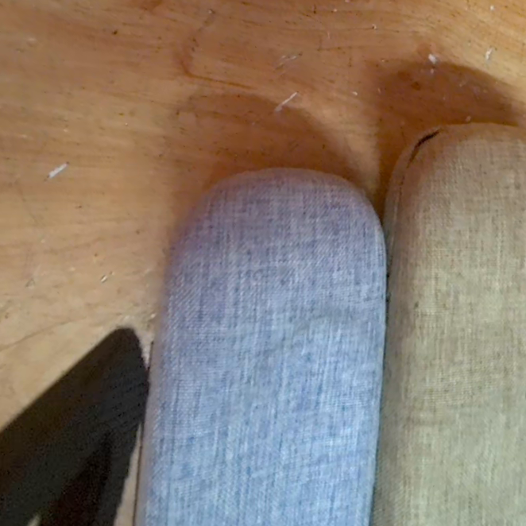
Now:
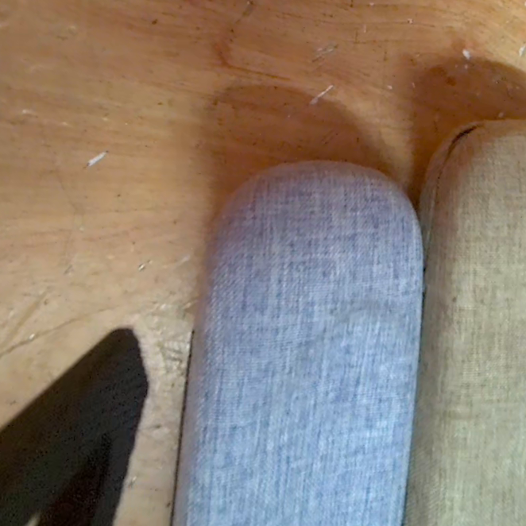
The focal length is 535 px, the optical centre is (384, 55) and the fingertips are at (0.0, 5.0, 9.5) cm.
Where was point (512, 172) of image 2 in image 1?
[473, 175]
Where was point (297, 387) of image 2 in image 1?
[256, 396]
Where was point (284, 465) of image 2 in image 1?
[244, 475]
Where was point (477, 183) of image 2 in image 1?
[437, 187]
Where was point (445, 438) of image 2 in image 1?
[409, 445]
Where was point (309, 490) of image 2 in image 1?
[271, 500]
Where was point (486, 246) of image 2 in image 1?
[448, 251]
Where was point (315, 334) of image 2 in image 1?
[274, 342]
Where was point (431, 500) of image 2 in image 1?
[396, 508]
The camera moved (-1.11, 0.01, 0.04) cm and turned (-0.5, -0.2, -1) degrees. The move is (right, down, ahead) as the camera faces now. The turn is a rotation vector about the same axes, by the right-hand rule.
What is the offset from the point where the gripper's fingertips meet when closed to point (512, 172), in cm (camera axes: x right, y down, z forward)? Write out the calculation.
Match in image 1: (473, 175)
Lens distortion: small
With the camera's turn undone = (473, 175) rotated by (0.5, 0.2, 1) degrees = (473, 172)
Parallax in x = 473 - 512 = -39 px
Pixels from centre = 473 - 384 = 89 px
Depth = (focal length * move right - pixels from centre * move ahead) / parallax = (535 * (-1.11) - 89 * 0.04) / (-39) = (-593.85 - 3.56) / (-39) = -597.41 / (-39) = 15.3 cm
Right of the camera: about 3.6 cm
Down from the camera: about 3.1 cm
From the fingertips = (right, down, depth) - fingertips = (3.6, 3.1, 15.3) - (0.0, 5.0, 9.5) = (3.6, -1.9, 5.8) cm
Would the fingertips close on that exact spot? no
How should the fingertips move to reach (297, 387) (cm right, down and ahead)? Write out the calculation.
Match in image 1: (256, 396)
Lens distortion: small
With the camera's turn undone = (256, 396) rotated by (0.5, 0.2, 1) degrees = (253, 387)
Parallax in x = 253 - 297 = -44 px
Pixels from centre = 253 - 384 = -131 px
Depth = (focal length * move right - pixels from centre * move ahead) / parallax = (535 * (-1.11) - (-131) * 0.04) / (-44) = (-593.85 - (-5.24)) / (-44) = -588.61 / (-44) = 13.4 cm
Right of the camera: about -2.2 cm
Down from the camera: about 7.8 cm
From the fingertips = (right, down, depth) - fingertips = (-2.2, 7.8, 13.4) - (0.0, 5.0, 9.5) = (-2.2, 2.8, 3.9) cm
Would the fingertips close on that exact spot? no
